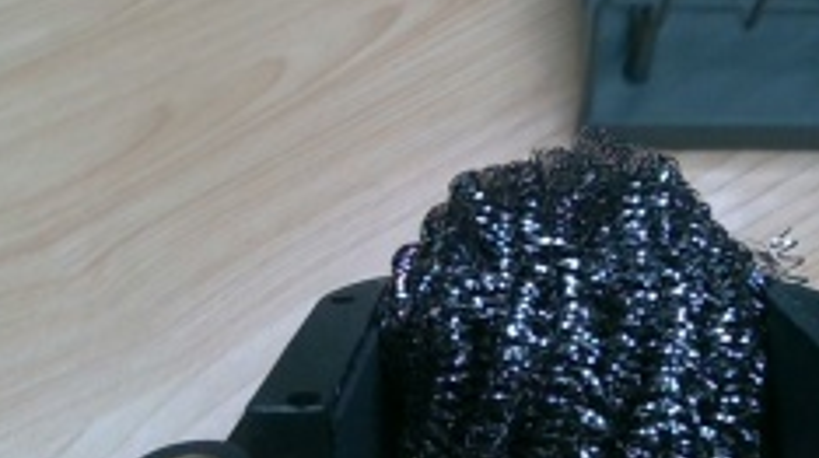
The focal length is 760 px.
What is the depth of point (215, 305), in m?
0.22
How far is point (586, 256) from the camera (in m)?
0.09
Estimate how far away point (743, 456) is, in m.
0.09
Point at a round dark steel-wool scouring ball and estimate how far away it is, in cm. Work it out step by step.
Position in the image: (575, 298)
Edge pixels: (404, 385), (761, 379)
Size in the image = sqrt((761 - 404)**2 + (385 - 379)**2) = 357 px
Physical size ~ 4.2 cm
Depth = focal length * physical size / size in the image = 760 * 4.2 / 357 = 8.9 cm
